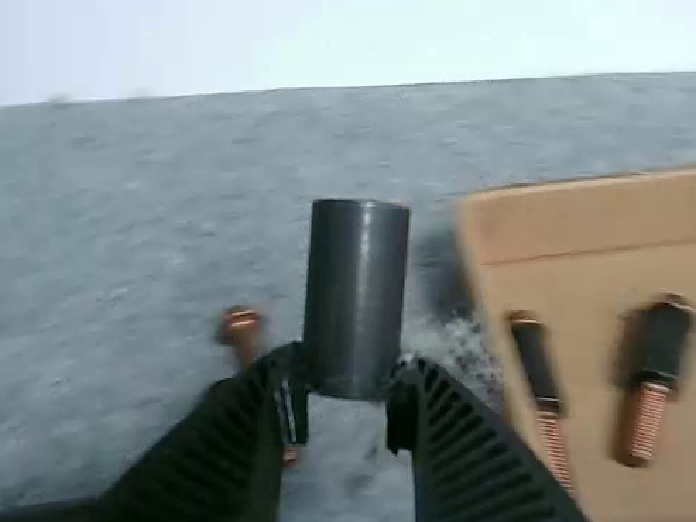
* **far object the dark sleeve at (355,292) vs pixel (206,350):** pixel (206,350)
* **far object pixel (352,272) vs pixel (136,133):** pixel (136,133)
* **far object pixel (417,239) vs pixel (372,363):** pixel (417,239)
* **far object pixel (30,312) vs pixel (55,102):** pixel (55,102)
